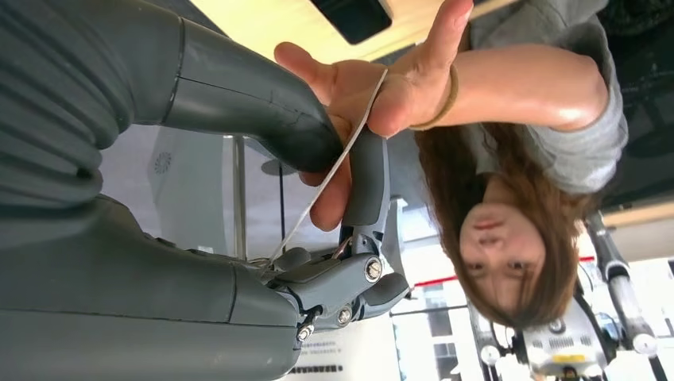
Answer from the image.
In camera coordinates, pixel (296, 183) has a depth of 10 feet.
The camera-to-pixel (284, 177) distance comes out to 10 feet.
